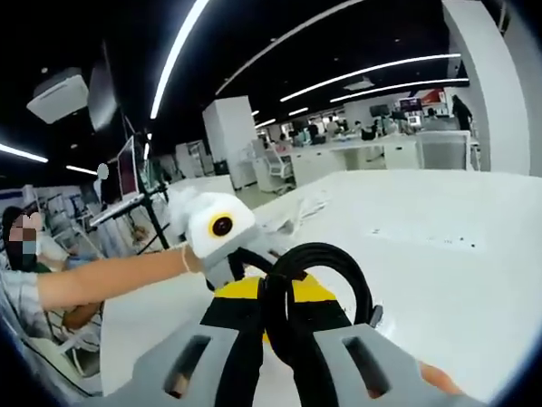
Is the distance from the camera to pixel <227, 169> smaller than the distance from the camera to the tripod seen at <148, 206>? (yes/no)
No.
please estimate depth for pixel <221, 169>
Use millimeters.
4701
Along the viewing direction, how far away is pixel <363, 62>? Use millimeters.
3071
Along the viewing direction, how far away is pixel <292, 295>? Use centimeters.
9.1
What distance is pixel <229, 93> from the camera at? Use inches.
166.4
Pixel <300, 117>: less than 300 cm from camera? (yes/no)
No.
